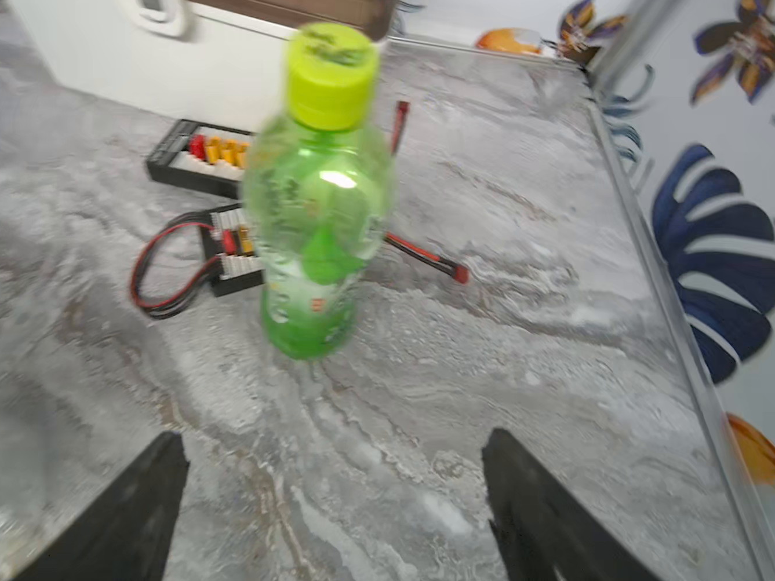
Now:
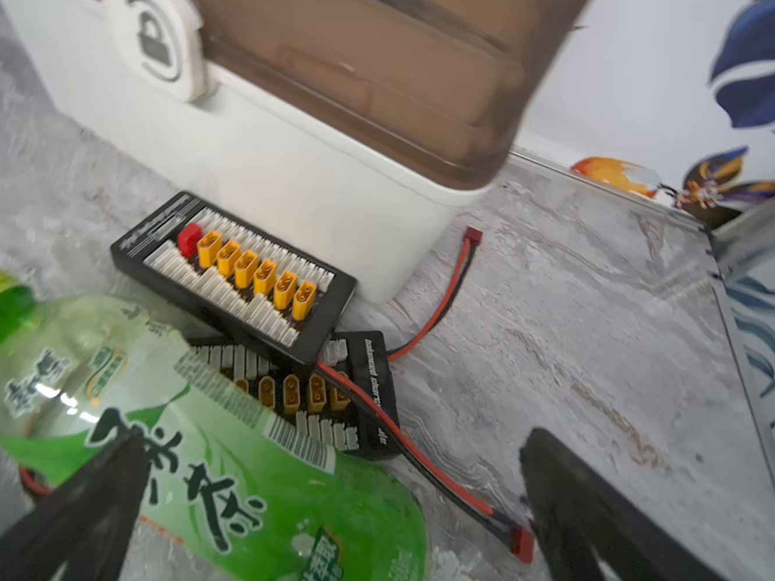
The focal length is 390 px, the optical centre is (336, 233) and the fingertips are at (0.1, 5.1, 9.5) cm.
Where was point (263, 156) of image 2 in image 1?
[238, 65]
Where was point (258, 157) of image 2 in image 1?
[235, 68]
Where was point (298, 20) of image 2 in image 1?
out of view
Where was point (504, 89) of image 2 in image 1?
out of view
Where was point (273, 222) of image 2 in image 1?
[254, 122]
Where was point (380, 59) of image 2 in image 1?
out of view
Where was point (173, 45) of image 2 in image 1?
out of view
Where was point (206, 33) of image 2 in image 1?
out of view
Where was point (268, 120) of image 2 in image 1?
[239, 34]
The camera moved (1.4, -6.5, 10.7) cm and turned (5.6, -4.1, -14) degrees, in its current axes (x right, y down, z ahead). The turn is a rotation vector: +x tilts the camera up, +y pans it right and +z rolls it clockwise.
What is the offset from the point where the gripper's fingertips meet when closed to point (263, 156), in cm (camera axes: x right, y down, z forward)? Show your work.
Same point in image 1: (238, 65)
Lens distortion: small, but non-square pixels can throw off triangulation
Depth by eye ≈ 21.6 cm
Right of the camera ≈ -4.1 cm
Down from the camera ≈ -4.0 cm
Offset = (right, down, depth) - fingertips = (-4.1, -4.0, 21.6) - (0.1, 5.1, 9.5) = (-4.2, -9.1, 12.1) cm
If I closed now, would that point be between the fingertips? no
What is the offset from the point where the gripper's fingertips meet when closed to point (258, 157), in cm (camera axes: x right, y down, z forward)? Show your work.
Same point in image 1: (235, 68)
Lens distortion: small, but non-square pixels can throw off triangulation
Depth by eye ≈ 21.9 cm
Right of the camera ≈ -4.4 cm
Down from the camera ≈ -4.0 cm
Offset = (right, down, depth) - fingertips = (-4.4, -4.0, 21.9) - (0.1, 5.1, 9.5) = (-4.5, -9.1, 12.4) cm
If I closed now, would that point be between the fingertips? no
